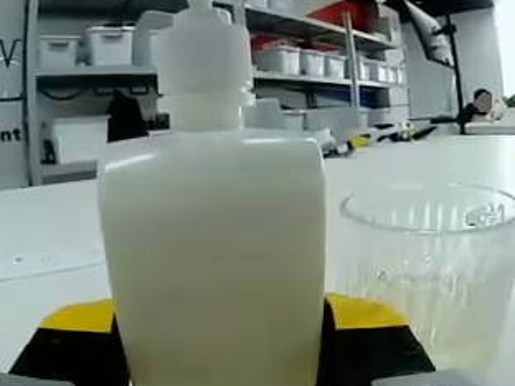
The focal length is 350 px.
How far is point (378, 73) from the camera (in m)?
3.636
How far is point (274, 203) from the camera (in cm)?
8.1
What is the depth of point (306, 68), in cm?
299.6
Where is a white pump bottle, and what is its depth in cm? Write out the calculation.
Location: (213, 205)
Opposite edges: (99, 179), (324, 215)
Span in pixels = sqrt((324 - 99)^2 + (215 - 179)^2) = 228 px
True span ≈ 5.6 cm
Distance from the camera = focal length * true span / span in pixels = 350 * 5.6 / 228 = 8.6 cm
